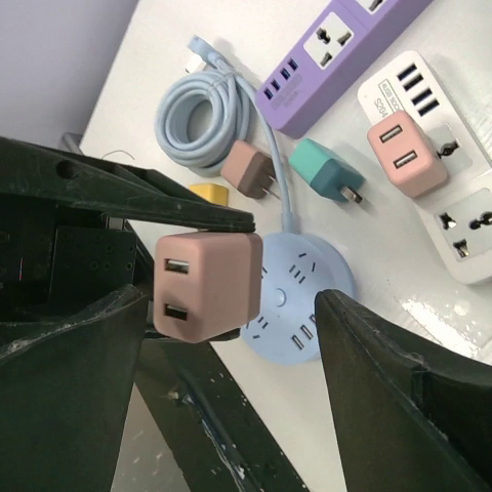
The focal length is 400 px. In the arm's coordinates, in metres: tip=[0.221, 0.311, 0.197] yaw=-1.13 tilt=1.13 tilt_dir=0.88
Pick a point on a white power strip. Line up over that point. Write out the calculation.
White power strip: pixel (444, 205)
Going straight down, the gripper lands at: (406, 287)
Gap right in the image ≈ 0.035 m
Gap up in the image ≈ 0.052 m
Image right, in the arm's axes = (cos(yaw), sin(yaw)) = (cos(-1.13), sin(-1.13)) = (0.427, -0.904)
Image up, in the arm's axes = (-sin(yaw), cos(yaw)) = (0.904, 0.427)
Move = gap right · image right + gap up · image up = 0.035 · (0.427, -0.904) + 0.052 · (0.904, 0.427) = (0.062, -0.009) m
Target = tip + move = (0.221, 0.311) + (0.062, -0.009) = (0.283, 0.302) m
Length of the move = √(0.062² + (-0.009)²) = 0.063 m
Lined up to begin with (within 0.02 m)? 0.063 ≥ 0.02, so no
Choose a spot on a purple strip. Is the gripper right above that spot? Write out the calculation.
Purple strip: pixel (341, 46)
Going straight down, the gripper lands at: (406, 287)
Gap right in the image ≈ -0.031 m
Gap up in the image ≈ 0.180 m
Image right, in the arm's axes = (cos(yaw), sin(yaw)) = (cos(-1.13), sin(-1.13)) = (0.427, -0.904)
Image up, in the arm's axes = (-sin(yaw), cos(yaw)) = (0.904, 0.427)
Move = gap right · image right + gap up · image up = -0.031 · (0.427, -0.904) + 0.180 · (0.904, 0.427) = (0.149, 0.105) m
Target = tip + move = (0.221, 0.311) + (0.149, 0.105) = (0.370, 0.416) m
Length of the move = √(0.149² + 0.105²) = 0.182 m
Lined up (within 0.02 m)? 0.182 ≥ 0.02, so no
